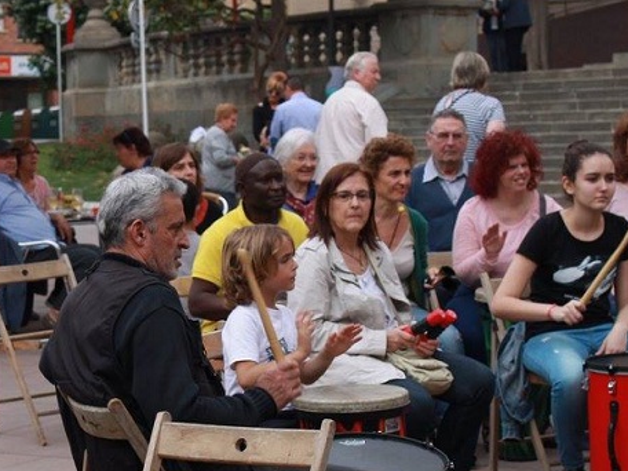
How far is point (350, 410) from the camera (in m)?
5.77
